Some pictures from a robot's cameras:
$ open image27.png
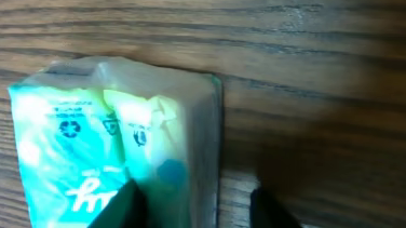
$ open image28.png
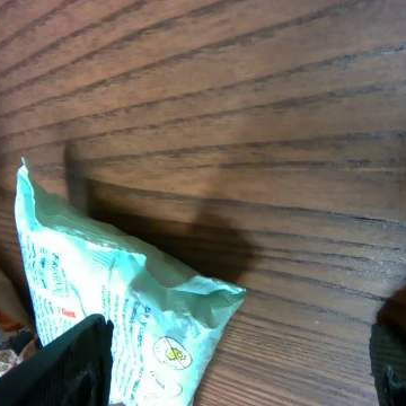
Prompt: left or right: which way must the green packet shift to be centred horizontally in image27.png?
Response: right

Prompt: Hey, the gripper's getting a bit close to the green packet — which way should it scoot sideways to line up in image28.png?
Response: left

